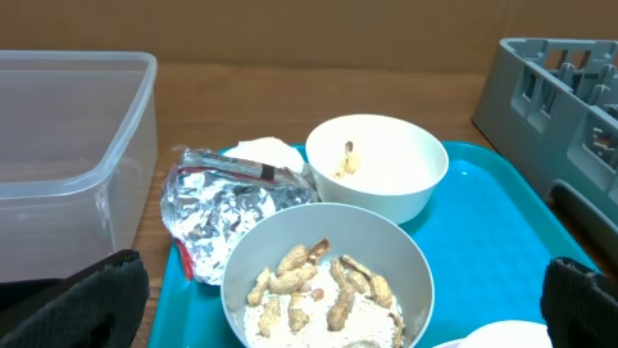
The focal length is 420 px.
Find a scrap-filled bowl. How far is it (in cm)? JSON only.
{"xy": [366, 238], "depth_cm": 28.4}
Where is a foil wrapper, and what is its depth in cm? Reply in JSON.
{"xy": [223, 193], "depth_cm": 29.0}
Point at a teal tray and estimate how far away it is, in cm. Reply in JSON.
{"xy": [489, 234], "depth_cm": 34.4}
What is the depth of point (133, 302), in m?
0.09
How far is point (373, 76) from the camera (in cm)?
61.2
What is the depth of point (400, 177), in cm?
38.0
